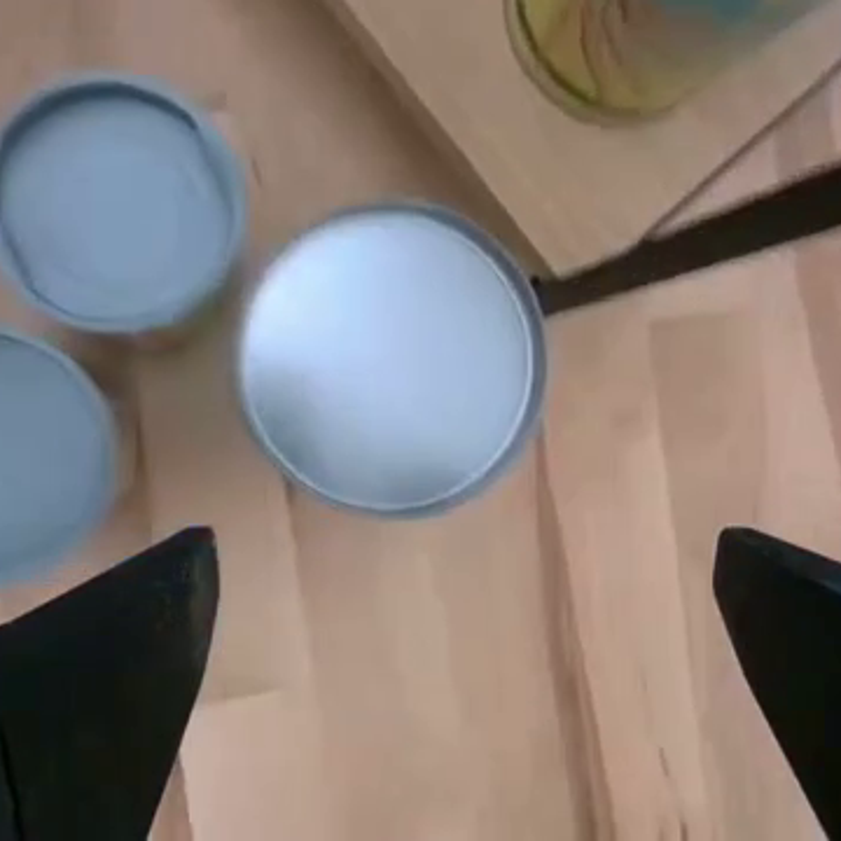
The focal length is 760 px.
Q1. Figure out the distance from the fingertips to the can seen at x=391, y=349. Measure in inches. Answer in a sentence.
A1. The gap is 2.2 inches.

